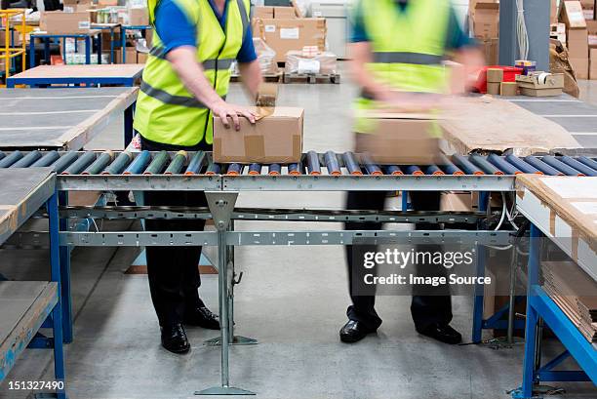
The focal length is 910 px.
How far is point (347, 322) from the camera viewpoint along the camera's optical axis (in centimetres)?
428

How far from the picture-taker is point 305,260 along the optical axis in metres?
5.40

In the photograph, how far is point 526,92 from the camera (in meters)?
5.91

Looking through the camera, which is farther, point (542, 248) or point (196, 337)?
point (196, 337)

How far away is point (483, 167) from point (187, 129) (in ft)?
4.10

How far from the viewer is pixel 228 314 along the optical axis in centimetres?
397

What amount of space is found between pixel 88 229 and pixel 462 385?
2462 millimetres

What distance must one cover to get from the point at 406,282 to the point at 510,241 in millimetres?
860

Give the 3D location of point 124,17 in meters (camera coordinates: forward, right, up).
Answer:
(13.25, -2.53, 2.65)

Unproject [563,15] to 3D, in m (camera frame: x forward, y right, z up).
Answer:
(14.37, 4.17, 2.90)

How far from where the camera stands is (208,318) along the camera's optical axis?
4.24 metres

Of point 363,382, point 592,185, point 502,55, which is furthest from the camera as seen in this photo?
point 502,55

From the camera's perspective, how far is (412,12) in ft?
11.5

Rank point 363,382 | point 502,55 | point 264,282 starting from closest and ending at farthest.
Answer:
point 363,382 → point 264,282 → point 502,55

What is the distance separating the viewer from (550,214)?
9.48 feet

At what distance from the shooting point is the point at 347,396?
140 inches

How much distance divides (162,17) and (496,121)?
1.90 metres

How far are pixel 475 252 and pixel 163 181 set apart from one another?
1535mm

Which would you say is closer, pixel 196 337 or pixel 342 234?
pixel 342 234

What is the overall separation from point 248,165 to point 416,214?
0.77m

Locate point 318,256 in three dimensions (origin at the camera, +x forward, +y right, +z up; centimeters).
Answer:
(549, 12, -34)

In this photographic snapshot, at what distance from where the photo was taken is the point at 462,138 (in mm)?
4207

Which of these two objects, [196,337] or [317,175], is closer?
[317,175]
